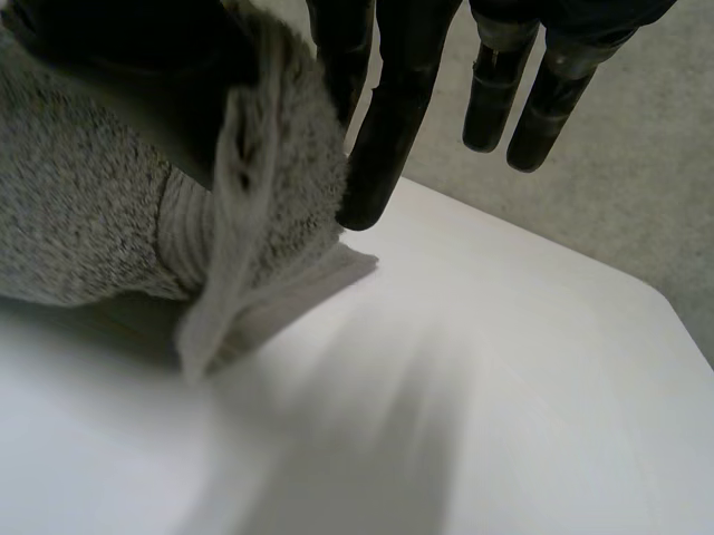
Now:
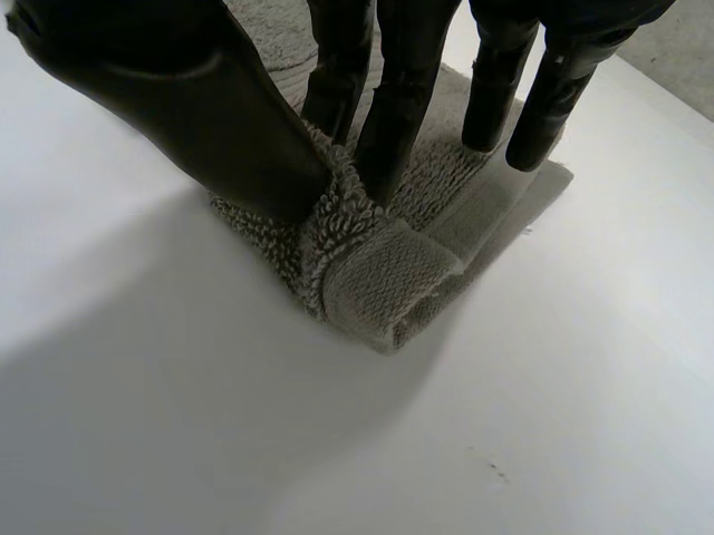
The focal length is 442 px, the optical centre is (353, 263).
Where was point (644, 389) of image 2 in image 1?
out of view
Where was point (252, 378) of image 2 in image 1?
out of view
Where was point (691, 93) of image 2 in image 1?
[540, 227]
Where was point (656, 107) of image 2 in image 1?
[515, 252]
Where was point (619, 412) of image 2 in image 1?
out of view
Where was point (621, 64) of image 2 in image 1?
[480, 216]
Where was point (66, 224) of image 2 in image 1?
out of view
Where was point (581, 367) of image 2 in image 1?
out of view
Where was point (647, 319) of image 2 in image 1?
[541, 491]
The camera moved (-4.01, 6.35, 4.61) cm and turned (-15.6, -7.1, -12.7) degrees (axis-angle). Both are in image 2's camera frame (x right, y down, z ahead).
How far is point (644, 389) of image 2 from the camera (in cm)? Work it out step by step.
In image 1: out of view, so can't triangulate
Estimated depth ≈ 22.7 cm
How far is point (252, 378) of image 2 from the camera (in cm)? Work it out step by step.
In image 1: out of view, so can't triangulate
Estimated depth ≈ 17.9 cm
